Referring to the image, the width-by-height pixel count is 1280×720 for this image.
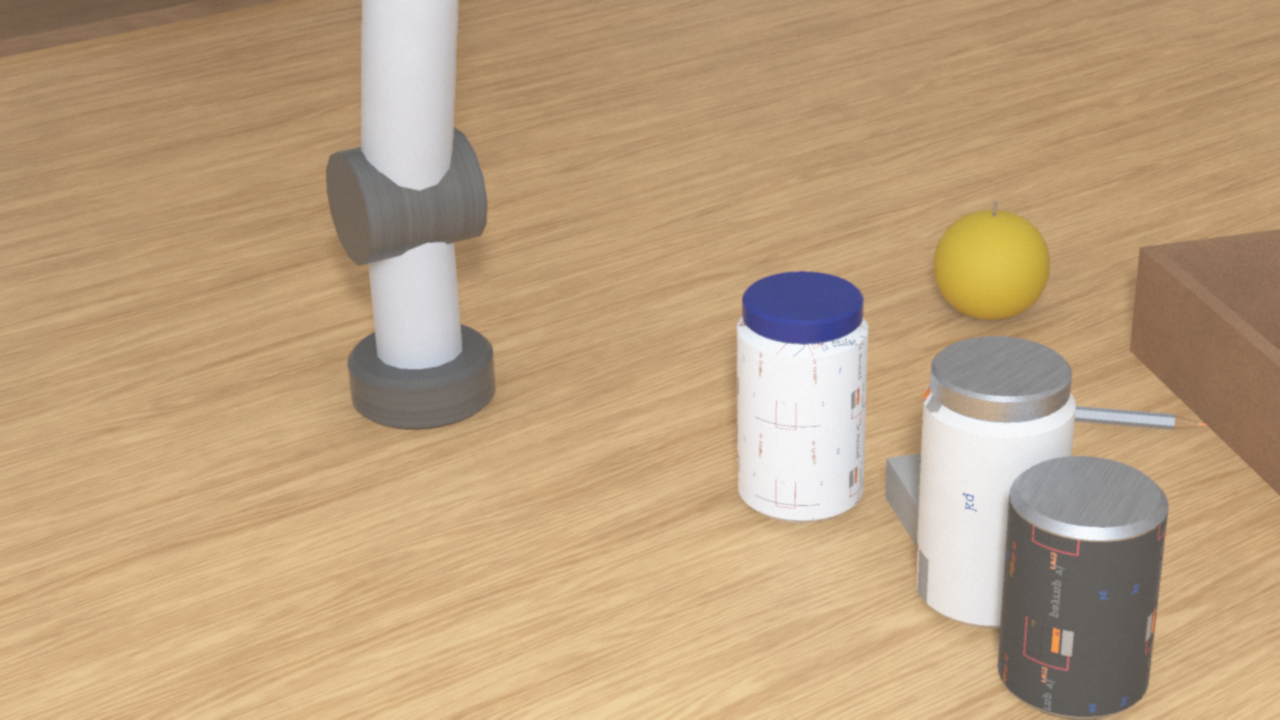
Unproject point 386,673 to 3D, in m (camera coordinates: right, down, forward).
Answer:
(-0.130, 0.160, 0.998)

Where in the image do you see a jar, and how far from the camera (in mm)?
(801, 396), 1070 mm

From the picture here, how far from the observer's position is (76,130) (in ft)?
5.664

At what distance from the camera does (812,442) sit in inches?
42.64

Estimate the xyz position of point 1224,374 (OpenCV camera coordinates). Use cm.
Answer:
(35.1, 0.9, 117.1)

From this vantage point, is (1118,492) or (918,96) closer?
(1118,492)

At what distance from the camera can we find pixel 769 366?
1.068m

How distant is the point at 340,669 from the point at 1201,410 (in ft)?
1.824

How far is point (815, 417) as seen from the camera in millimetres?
1076

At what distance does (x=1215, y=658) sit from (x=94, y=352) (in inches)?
30.13

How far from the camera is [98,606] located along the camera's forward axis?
41.70 inches

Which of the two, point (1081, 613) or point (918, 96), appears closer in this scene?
point (1081, 613)

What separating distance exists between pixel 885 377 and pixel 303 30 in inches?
36.40

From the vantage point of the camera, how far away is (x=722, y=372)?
1282mm

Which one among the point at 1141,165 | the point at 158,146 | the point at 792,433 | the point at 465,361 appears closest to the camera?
the point at 792,433

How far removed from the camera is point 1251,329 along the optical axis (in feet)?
3.773

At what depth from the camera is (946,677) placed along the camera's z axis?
3.220 feet

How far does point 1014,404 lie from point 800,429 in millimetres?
158
